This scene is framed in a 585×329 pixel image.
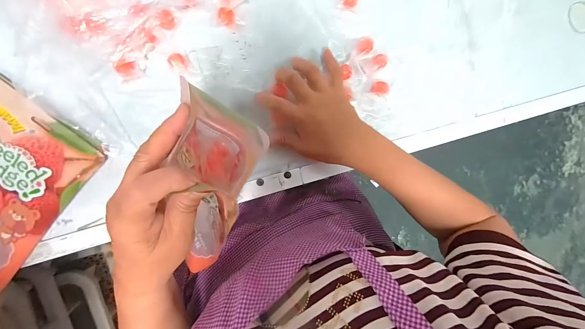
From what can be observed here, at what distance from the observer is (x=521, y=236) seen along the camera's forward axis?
4.096ft

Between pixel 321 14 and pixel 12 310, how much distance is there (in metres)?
0.598

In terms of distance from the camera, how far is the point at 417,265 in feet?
0.808

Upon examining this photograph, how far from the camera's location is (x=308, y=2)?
0.339 m

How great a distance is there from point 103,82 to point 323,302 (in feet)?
1.149

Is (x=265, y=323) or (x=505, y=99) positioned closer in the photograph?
(x=265, y=323)

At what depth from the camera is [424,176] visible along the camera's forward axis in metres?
0.306

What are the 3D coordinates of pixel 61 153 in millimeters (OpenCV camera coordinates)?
(-277, -13, 298)

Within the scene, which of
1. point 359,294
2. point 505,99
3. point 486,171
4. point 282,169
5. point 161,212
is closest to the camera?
point 161,212

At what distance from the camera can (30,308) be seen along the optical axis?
37.4cm

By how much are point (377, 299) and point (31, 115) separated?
1.377 feet

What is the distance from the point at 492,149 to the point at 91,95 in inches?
59.85

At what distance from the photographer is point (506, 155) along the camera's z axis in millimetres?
1225

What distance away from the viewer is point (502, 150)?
1.223 meters

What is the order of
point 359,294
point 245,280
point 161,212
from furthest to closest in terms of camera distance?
1. point 245,280
2. point 359,294
3. point 161,212

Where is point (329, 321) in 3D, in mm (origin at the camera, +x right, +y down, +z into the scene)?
(31, 132, 209)

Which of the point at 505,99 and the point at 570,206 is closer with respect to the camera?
the point at 505,99

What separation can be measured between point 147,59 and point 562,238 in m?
1.964

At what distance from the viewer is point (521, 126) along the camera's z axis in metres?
1.258

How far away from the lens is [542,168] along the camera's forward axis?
1.258 metres

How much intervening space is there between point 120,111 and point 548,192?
186.1 centimetres

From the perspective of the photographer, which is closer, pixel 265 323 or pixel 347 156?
pixel 265 323

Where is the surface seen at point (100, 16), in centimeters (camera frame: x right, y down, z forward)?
(-19.1, -14.7, 24.7)
